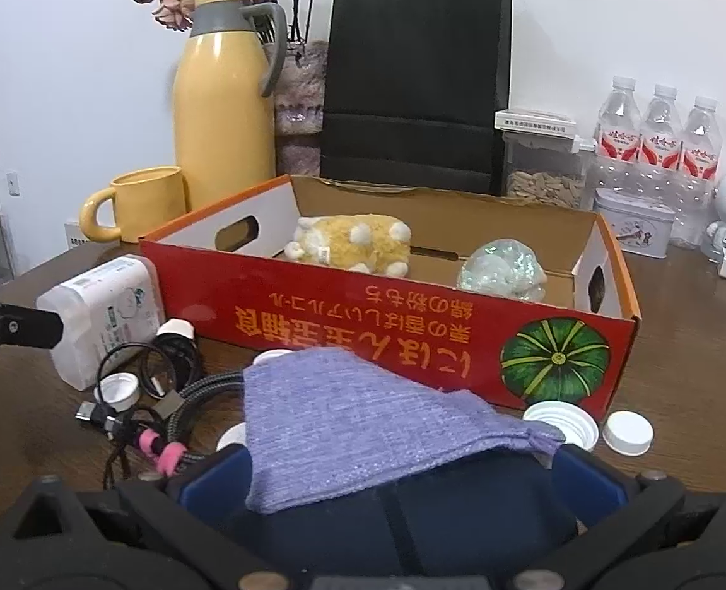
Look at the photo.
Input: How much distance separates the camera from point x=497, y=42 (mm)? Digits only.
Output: 510
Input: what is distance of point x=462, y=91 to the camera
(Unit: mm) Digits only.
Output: 560
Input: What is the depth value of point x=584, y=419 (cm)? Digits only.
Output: 22.5
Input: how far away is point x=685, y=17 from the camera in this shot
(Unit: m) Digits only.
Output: 0.470
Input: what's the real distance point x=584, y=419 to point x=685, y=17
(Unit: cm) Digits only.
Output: 62.9
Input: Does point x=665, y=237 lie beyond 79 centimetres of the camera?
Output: nope
